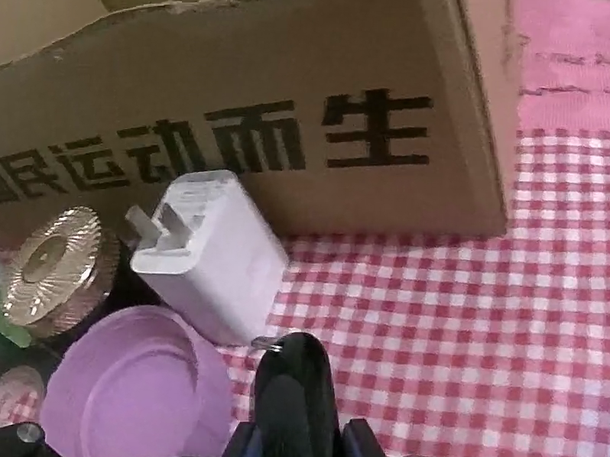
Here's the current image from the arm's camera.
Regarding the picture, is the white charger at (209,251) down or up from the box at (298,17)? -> down
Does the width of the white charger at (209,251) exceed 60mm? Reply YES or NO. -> NO
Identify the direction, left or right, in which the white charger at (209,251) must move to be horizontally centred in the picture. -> right
